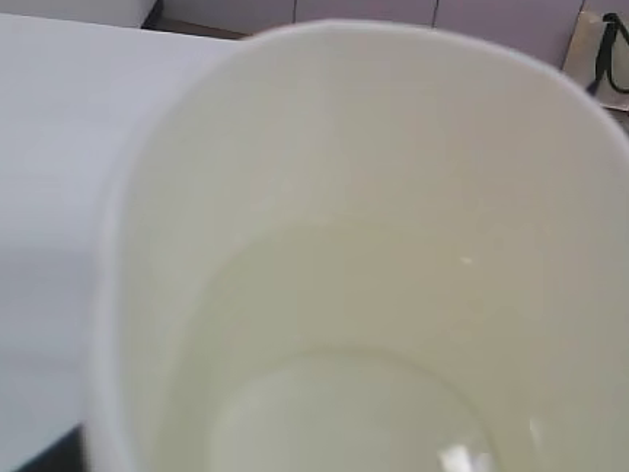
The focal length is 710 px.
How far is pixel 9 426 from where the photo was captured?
0.825 ft

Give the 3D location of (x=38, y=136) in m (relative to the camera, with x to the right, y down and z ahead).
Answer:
(-0.145, -0.053, 0.384)

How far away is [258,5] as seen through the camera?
1.82m

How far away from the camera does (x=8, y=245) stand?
31.9 cm

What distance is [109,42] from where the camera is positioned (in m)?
0.47

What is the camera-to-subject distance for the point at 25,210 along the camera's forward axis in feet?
1.11

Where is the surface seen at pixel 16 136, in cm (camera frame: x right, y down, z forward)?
(-15.6, -5.3, 38.3)

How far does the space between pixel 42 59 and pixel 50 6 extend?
842mm

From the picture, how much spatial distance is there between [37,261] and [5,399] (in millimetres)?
71

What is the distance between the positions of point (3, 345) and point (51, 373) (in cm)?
2.4

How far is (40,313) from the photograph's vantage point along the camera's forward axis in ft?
0.95

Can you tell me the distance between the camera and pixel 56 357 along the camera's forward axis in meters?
0.28

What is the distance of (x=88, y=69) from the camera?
44.4cm

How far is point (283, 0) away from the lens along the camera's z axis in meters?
1.80

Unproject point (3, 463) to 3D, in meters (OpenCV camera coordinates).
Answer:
(-0.099, 0.073, 0.241)

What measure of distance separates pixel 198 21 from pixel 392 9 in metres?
0.51

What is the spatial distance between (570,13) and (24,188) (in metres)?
1.75
